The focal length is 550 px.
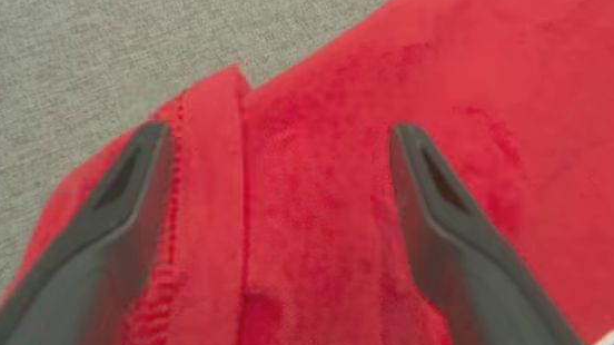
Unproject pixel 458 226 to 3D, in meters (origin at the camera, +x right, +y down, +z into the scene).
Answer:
(0.023, 0.008, 0.084)

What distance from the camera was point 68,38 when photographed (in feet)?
0.544

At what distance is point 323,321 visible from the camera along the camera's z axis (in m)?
0.118

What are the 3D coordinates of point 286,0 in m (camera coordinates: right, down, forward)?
(-0.007, -0.058, 0.179)

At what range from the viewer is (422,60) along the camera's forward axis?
152mm

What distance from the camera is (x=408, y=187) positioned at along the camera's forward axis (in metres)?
0.095

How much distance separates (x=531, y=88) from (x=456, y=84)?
0.021 meters

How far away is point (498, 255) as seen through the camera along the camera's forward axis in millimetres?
80

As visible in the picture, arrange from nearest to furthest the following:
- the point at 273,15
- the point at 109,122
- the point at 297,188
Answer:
the point at 297,188
the point at 109,122
the point at 273,15

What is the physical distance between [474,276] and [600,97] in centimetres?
10.2

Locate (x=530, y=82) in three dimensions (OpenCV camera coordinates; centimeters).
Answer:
(6.2, -2.5, 15.4)

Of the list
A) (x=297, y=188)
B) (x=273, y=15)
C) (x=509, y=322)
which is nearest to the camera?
(x=509, y=322)

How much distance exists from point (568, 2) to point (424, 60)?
0.179 ft

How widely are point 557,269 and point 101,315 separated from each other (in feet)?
0.338

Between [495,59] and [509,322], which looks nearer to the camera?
[509,322]

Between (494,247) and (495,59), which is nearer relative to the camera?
(494,247)

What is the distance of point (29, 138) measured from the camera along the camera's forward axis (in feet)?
0.481

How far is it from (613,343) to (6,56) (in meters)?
0.180

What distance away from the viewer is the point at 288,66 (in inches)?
6.43

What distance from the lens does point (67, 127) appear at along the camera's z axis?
0.149 m

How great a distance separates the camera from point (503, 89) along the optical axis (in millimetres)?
152

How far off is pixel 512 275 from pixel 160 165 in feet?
0.191

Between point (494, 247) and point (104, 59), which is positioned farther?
point (104, 59)
